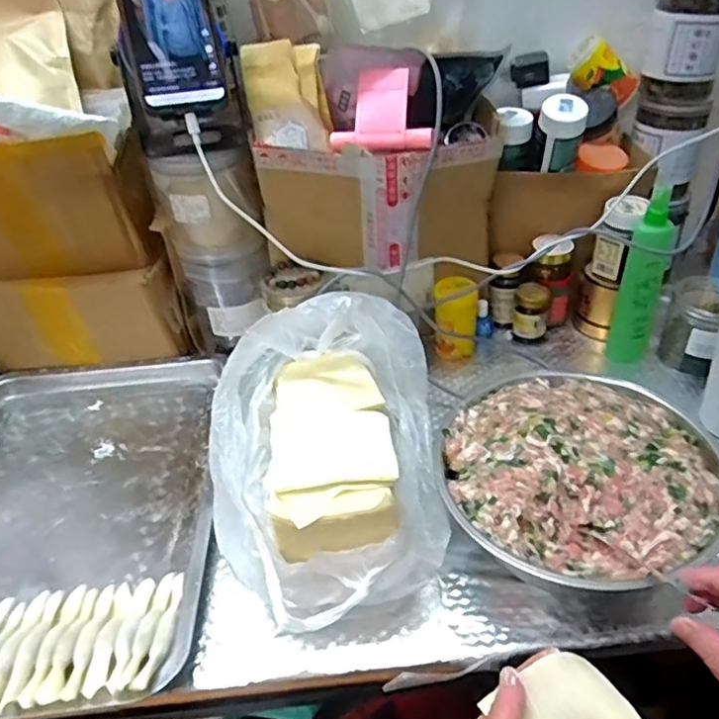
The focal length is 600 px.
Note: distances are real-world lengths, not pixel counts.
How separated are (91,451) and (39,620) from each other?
7.64 inches

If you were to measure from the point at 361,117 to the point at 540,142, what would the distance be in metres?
0.22

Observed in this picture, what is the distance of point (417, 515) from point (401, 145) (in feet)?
1.12

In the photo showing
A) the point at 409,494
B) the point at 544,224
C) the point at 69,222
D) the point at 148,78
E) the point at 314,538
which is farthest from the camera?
the point at 544,224

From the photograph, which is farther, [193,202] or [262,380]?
[193,202]

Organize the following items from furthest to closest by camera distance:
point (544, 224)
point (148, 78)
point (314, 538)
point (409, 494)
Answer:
point (544, 224) > point (148, 78) > point (409, 494) > point (314, 538)

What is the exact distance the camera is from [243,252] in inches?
26.38

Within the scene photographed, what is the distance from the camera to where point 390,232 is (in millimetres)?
633

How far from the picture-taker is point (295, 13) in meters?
0.63

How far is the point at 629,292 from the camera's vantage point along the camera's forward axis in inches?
25.41

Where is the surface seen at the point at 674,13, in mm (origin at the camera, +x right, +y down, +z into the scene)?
(357, -392, 648)

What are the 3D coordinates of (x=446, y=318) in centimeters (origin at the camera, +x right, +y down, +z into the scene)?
(10.2, -4.7, 68.4)

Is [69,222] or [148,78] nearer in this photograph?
[148,78]

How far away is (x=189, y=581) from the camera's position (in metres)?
0.49

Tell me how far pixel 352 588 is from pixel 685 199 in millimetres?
683

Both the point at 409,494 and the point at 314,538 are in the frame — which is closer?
the point at 314,538

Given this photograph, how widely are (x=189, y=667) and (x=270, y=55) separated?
0.56 m

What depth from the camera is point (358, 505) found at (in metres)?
0.41

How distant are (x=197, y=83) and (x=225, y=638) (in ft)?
1.56

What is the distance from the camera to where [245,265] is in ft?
2.26

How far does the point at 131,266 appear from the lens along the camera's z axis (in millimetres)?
669

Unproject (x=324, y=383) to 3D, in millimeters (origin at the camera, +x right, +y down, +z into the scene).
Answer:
(-29, 20, 524)

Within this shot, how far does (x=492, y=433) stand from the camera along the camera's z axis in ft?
1.64
